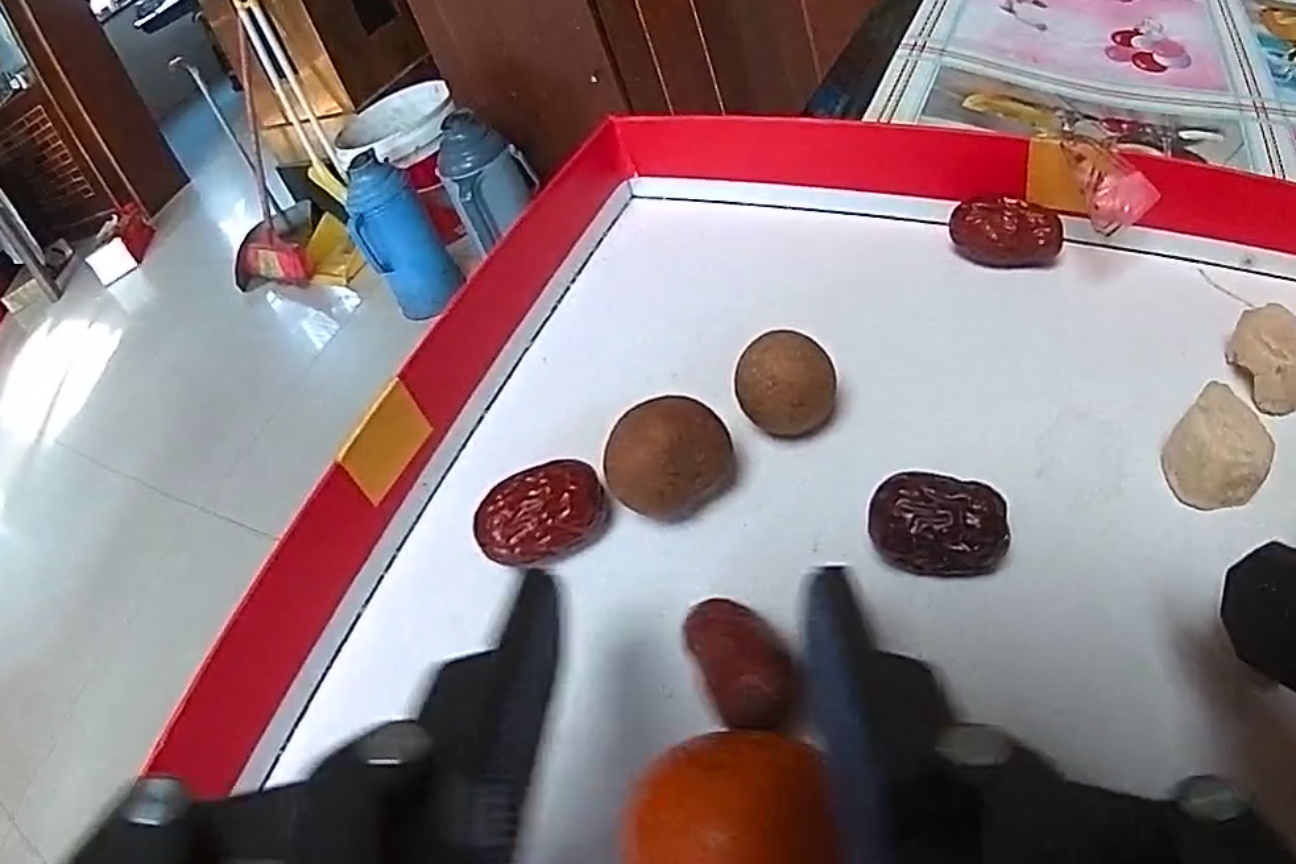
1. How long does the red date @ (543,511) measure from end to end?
2.8 centimetres or so.
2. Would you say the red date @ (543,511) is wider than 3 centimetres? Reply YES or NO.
NO
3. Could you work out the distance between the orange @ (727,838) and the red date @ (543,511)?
Just about 7.8 centimetres.
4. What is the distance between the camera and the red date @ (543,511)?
15.7 centimetres.
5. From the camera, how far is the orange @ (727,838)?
I'd say 9.5 centimetres.
